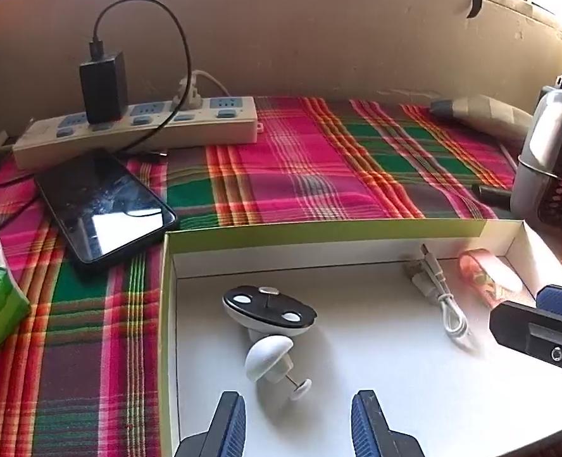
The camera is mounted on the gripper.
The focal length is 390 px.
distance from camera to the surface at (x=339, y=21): 48.0 cm.
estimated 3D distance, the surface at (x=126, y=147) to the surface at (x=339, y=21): 32.9 cm.
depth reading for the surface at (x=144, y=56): 45.7 cm.
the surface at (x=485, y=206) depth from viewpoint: 32.0 cm.
